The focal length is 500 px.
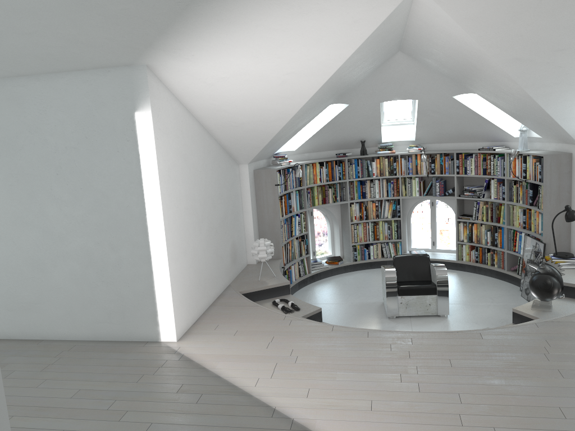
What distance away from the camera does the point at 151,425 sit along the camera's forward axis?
3469 millimetres

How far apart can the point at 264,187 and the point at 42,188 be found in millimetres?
3280

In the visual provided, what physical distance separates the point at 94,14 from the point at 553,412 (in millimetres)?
4267

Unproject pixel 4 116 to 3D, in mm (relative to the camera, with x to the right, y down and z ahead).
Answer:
(-2703, -805, 4758)

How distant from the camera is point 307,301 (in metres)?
7.59

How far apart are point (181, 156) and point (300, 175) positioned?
253 centimetres

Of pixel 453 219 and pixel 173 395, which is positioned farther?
pixel 453 219

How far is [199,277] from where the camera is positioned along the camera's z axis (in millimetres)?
5457

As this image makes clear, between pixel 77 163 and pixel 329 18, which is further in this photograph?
pixel 77 163

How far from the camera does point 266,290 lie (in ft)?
20.7

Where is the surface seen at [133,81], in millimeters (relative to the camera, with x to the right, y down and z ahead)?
(-1381, -1066, 4460)

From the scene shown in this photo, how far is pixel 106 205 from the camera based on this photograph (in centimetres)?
471

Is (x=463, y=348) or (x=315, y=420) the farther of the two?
(x=463, y=348)

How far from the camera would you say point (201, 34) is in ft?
13.0

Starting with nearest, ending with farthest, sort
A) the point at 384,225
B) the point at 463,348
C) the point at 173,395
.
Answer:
the point at 173,395, the point at 463,348, the point at 384,225

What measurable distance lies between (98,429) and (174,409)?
0.52 meters

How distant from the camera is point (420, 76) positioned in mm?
7057

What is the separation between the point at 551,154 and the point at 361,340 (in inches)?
155

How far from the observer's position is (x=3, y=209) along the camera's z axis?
4927 mm

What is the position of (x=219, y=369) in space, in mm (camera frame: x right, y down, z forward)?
(-571, 1426, 4197)

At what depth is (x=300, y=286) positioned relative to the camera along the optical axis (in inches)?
321

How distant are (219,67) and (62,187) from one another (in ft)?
6.25

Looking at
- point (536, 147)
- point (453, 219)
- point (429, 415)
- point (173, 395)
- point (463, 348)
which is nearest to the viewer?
point (429, 415)
